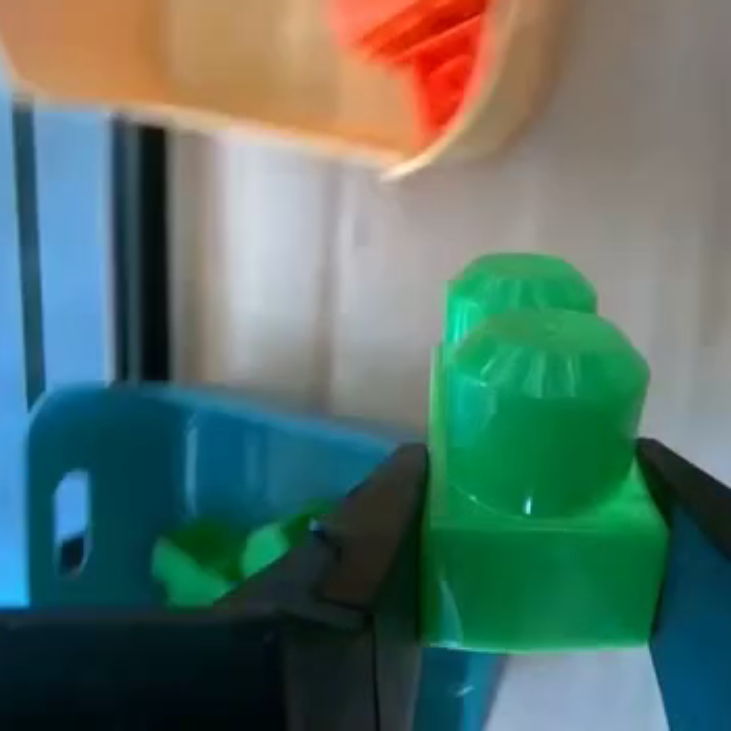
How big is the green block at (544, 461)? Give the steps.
Physical size ≈ 6.3 cm
Opposite edges: (544, 255), (544, 650)
Size in pixels = 650 - 255 = 395 px
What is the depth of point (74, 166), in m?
0.344
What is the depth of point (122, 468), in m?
0.312
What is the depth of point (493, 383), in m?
0.082
